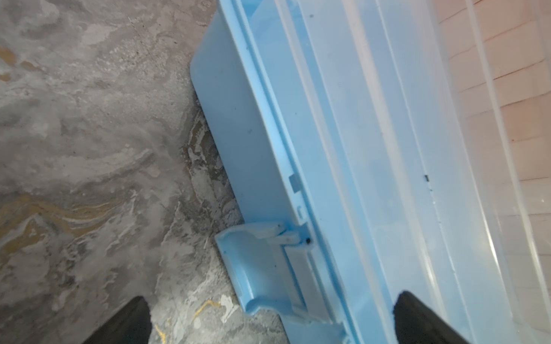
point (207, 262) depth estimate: 149 mm
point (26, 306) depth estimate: 100 mm
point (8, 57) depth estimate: 106 mm
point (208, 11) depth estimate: 177 mm
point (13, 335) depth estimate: 96 mm
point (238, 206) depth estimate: 168 mm
